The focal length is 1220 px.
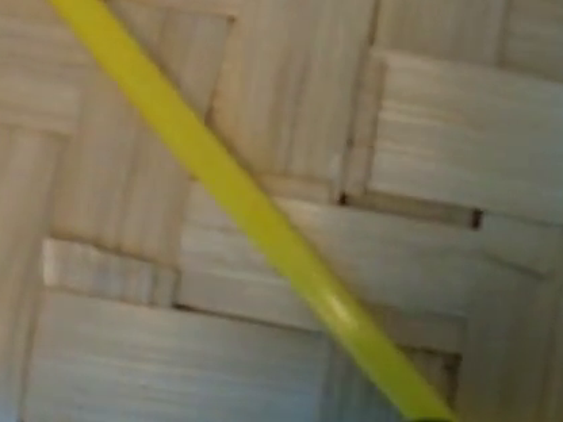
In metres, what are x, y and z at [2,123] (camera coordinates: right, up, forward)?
(-0.027, 0.009, 0.130)

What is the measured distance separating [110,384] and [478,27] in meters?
0.052

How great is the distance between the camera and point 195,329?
12.6 cm

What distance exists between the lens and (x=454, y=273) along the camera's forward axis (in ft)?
0.402

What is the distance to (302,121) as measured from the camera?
12.5cm

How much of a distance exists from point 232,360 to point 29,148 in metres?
0.029

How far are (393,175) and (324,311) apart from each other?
0.050 feet

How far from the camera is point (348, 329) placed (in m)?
0.123

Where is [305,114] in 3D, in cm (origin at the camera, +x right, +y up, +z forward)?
(0.2, 1.0, 12.5)

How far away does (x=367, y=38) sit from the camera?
12.5 centimetres

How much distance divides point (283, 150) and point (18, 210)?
0.027 m

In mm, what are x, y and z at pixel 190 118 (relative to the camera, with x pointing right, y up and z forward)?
(-9, 9, 126)

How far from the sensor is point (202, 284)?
0.413 ft

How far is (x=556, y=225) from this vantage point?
0.122 meters

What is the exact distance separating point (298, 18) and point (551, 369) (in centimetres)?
4.4

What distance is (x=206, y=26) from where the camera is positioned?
0.127 metres

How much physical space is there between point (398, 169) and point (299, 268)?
1.4 centimetres

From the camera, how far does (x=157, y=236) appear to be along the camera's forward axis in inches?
4.99
